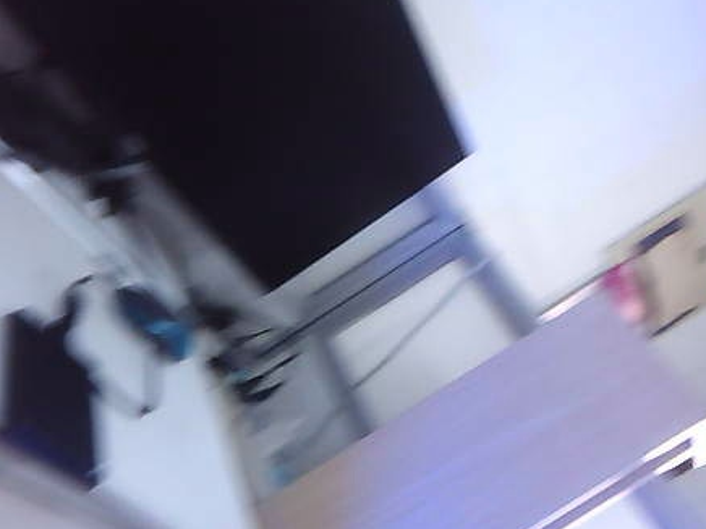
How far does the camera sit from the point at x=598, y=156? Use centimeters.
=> 126.1 centimeters
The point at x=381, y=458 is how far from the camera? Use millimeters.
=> 856 millimeters
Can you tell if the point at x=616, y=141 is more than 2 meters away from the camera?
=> no
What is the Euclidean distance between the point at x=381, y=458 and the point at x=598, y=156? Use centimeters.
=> 70.1 centimeters
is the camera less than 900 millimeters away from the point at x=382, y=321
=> no
